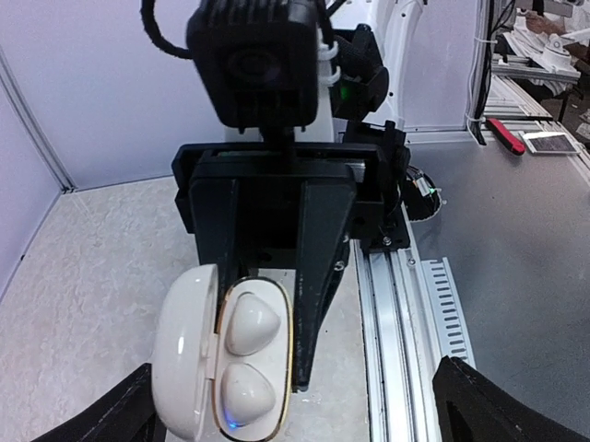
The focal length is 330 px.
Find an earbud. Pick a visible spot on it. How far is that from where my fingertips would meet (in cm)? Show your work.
Where the fingertips would meet: at (300, 382), depth ~ 9.4 cm
Earbud: at (254, 322), depth ~ 8.9 cm
Ahead = object depth - fingertip depth = 8.9 - 9.4 = -0.5 cm
Right of the fingertips ~ -1.3 cm
Down from the fingertips ~ -2.2 cm
Distance = sqrt(ahead**2 + right**2 + down**2) = sqrt((-0.5)**2 + (-1.3)**2 + (-2.2)**2) = 2.6 cm
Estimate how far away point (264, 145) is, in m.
0.15
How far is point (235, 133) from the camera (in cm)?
14.9
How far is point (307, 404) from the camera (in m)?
0.32
